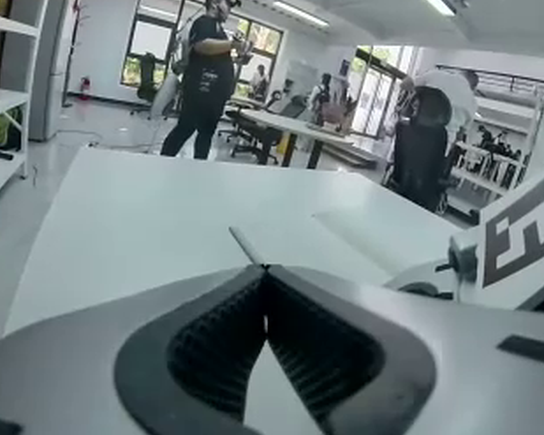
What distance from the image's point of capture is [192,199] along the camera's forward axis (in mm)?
409

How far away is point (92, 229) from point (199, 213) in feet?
0.483

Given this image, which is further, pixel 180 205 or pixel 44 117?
pixel 44 117

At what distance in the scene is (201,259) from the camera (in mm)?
296

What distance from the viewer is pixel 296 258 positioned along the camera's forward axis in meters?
0.350

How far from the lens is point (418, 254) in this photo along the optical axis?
436 mm

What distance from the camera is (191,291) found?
9.4cm

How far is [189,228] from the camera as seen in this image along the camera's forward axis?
34.1cm

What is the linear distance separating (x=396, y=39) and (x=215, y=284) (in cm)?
539.5

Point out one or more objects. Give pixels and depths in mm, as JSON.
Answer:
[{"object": "person", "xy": [208, 69], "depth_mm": 1653}]

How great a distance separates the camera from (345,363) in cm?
8.6

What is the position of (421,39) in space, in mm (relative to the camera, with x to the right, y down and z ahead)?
(2685, -2906, 3565)

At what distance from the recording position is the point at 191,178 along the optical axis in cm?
47.8

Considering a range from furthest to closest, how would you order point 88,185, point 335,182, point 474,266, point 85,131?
1. point 85,131
2. point 335,182
3. point 88,185
4. point 474,266

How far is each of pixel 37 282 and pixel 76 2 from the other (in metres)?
3.029

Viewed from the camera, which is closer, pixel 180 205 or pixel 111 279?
pixel 111 279

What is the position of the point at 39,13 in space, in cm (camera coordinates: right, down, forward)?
(-144.5, -113.4, 95.8)

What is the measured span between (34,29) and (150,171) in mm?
1568
